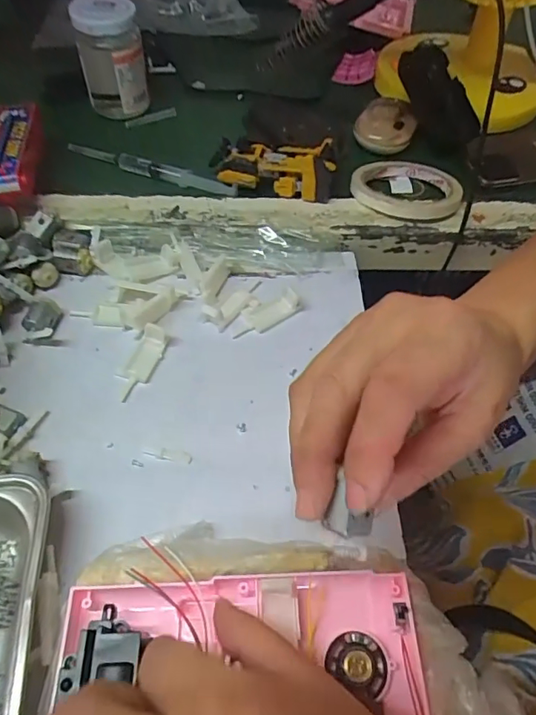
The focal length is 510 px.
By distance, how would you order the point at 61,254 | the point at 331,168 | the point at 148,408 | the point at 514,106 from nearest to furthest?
the point at 148,408
the point at 61,254
the point at 331,168
the point at 514,106

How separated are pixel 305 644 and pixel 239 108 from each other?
52.3 cm

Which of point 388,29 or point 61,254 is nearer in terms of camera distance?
point 61,254

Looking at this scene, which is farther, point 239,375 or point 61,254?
point 61,254

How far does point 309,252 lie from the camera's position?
427mm

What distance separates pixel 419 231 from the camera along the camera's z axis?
1.452ft

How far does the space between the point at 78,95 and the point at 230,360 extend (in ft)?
1.305

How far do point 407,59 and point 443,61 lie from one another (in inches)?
1.84

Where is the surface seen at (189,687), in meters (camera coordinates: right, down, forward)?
(-0.026, 0.109, 0.167)

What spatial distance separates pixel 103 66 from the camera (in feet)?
1.655

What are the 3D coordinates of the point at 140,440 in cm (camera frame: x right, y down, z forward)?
(-8.3, 5.4, 33.4)

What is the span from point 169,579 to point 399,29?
28.22 inches

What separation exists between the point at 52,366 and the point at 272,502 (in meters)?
0.185

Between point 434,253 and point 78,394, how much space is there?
12.71 inches

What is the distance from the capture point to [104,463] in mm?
326

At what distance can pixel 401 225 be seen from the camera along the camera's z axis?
441 millimetres

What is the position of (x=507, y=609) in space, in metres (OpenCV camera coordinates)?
(0.149, 0.156, 0.313)

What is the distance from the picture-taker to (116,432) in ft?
1.105

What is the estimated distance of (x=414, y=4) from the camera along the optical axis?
2.064ft

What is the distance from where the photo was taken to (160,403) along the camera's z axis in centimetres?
34.7

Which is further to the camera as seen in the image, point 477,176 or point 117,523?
point 477,176

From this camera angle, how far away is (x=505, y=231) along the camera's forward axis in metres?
0.446

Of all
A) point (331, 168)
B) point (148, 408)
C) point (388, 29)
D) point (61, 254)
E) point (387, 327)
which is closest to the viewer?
point (387, 327)
